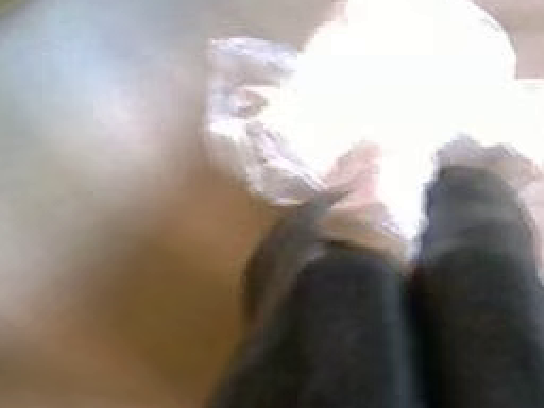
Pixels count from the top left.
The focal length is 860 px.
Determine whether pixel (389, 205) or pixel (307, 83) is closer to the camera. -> pixel (389, 205)
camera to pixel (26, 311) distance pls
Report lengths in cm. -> 10.3 cm
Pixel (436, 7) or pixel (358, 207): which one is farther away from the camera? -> pixel (436, 7)
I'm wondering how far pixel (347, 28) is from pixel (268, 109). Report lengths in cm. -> 1.7 cm
